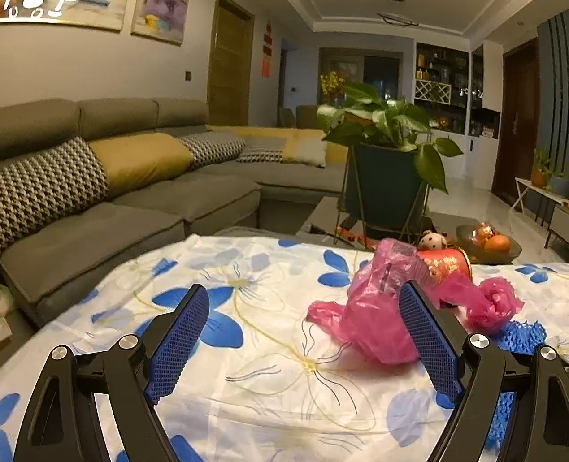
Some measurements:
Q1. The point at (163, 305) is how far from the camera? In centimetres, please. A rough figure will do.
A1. The point at (163, 305) sits 23 centimetres from the camera.

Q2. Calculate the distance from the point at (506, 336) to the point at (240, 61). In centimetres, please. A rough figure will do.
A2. Straight-line distance, the point at (506, 336) to the point at (240, 61): 351 centimetres.

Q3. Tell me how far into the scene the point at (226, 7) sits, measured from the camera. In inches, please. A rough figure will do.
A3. From the lens, the point at (226, 7) is about 88 inches away.

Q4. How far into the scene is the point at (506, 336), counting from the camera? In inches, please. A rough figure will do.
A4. The range from the camera to the point at (506, 336) is 7 inches.

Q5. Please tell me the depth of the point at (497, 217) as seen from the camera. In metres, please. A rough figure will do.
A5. The camera sees the point at (497, 217) at a depth of 2.14 metres.

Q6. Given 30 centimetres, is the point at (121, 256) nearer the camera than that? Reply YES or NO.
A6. NO

